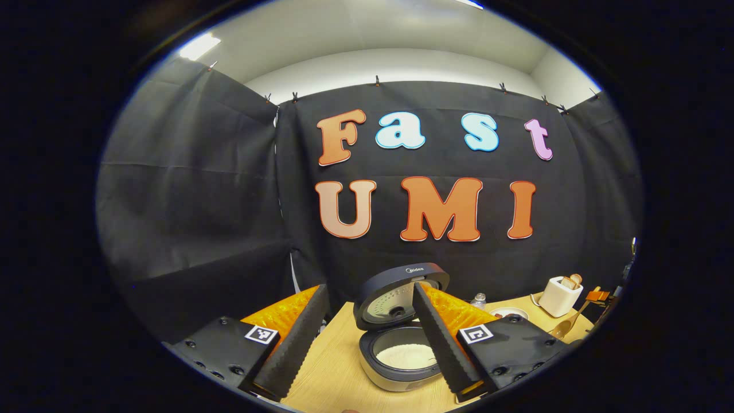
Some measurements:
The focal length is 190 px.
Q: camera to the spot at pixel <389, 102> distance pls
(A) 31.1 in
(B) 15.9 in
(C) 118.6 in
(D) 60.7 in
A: (A) 31.1 in
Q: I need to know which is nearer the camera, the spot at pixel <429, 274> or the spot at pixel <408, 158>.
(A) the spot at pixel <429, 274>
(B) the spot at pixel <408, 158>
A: (A) the spot at pixel <429, 274>
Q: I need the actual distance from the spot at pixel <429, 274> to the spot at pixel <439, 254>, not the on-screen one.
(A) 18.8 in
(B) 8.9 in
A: (A) 18.8 in
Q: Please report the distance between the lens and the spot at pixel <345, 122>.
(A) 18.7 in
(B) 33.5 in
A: (B) 33.5 in
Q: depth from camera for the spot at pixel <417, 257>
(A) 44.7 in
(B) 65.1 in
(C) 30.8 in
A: (C) 30.8 in
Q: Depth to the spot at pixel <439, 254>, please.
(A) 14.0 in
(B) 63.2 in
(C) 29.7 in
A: (C) 29.7 in
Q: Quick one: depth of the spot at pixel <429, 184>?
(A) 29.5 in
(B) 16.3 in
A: (A) 29.5 in
